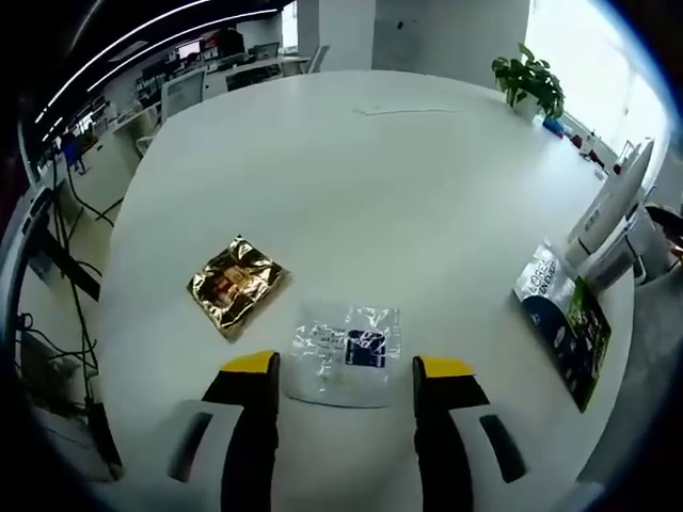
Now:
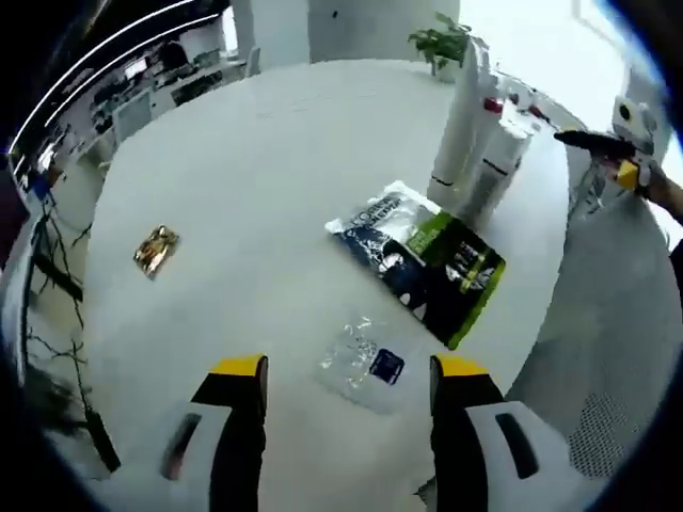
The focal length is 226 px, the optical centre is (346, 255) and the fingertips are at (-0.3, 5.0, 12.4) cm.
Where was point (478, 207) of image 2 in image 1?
[608, 280]
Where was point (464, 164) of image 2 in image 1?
[607, 238]
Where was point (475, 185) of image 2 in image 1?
[612, 260]
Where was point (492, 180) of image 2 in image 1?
[627, 261]
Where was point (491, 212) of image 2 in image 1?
[612, 284]
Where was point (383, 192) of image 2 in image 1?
[539, 251]
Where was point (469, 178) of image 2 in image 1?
[608, 252]
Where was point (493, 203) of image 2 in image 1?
[618, 278]
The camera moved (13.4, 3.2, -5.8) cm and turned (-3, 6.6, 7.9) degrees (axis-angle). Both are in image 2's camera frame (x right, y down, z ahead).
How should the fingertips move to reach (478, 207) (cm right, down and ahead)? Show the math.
Same point in image 1: (608, 280)
Lens distortion: too large to triangulate
Depth by eye ≈ 19.9 cm
Right of the camera ≈ 13.6 cm
Down from the camera ≈ -4.9 cm
From the fingertips = (right, down, depth) - fingertips = (13.6, -4.9, 19.9) - (-0.3, 5.0, 12.4) = (13.9, -9.9, 7.5) cm
Between the fingers? no
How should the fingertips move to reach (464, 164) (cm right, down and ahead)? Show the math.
Same point in image 1: (607, 238)
Lens distortion: too large to triangulate
Depth by eye ≈ 19.5 cm
Right of the camera ≈ 12.2 cm
Down from the camera ≈ -9.3 cm
From the fingertips = (right, down, depth) - fingertips = (12.2, -9.3, 19.5) - (-0.3, 5.0, 12.4) = (12.5, -14.3, 7.1) cm
Between the fingers? no
